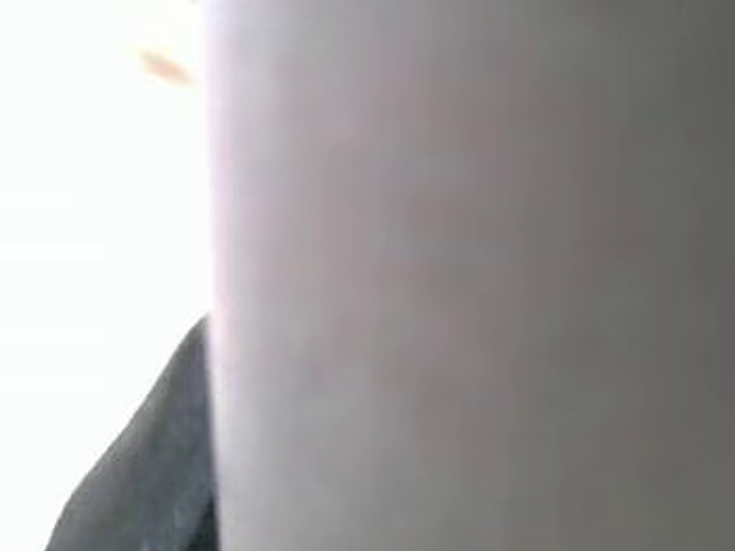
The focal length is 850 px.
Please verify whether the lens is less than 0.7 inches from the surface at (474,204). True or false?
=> false
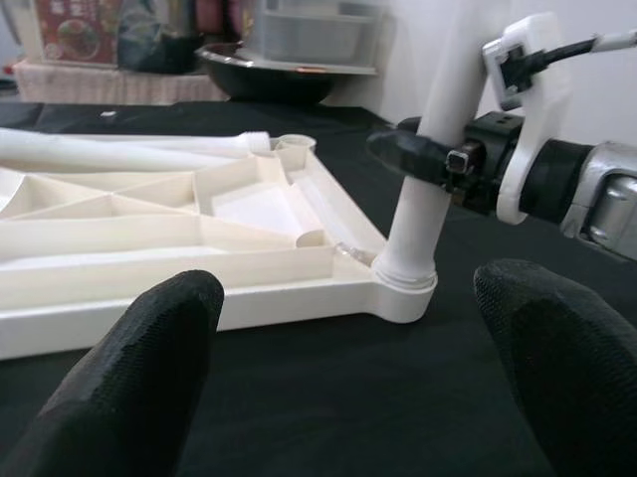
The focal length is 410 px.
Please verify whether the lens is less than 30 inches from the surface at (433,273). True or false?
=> true
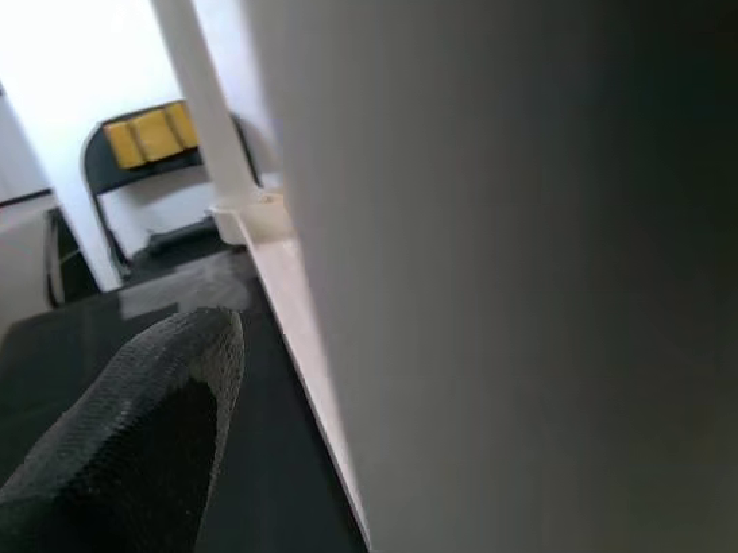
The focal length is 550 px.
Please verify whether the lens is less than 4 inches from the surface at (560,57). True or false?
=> true
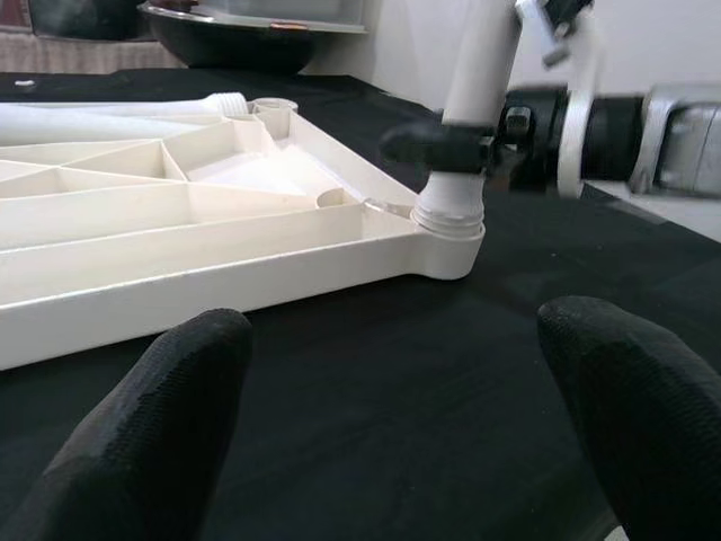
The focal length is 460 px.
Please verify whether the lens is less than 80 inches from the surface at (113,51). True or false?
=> true
